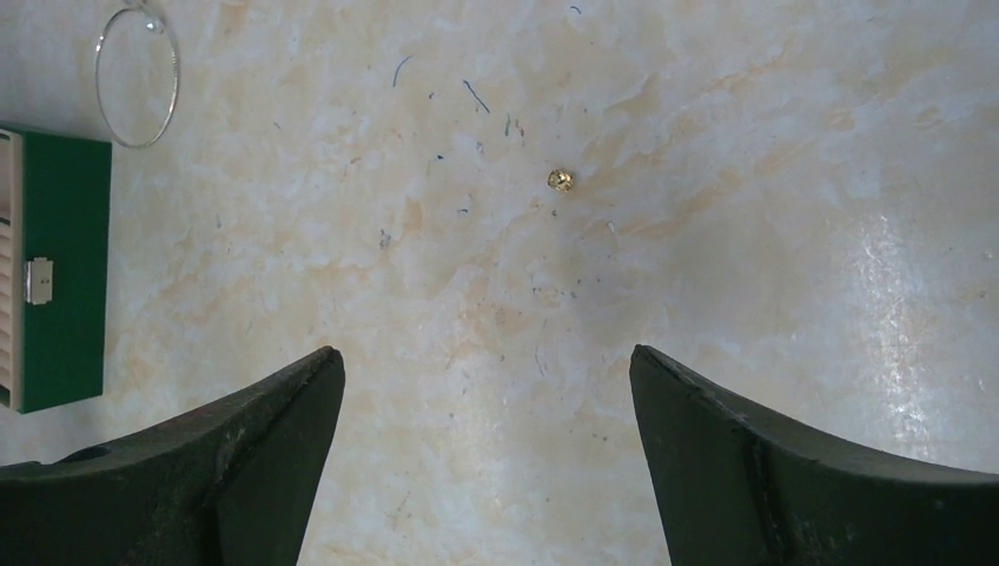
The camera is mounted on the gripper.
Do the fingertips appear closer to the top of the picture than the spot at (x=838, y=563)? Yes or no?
Yes.
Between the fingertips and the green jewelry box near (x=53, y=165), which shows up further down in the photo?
In the photo, the fingertips appear further down.
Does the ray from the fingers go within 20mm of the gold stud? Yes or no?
No.
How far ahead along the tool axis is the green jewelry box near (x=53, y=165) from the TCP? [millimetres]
Roughly 247mm.
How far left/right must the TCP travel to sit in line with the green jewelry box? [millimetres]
Something like 345mm left.
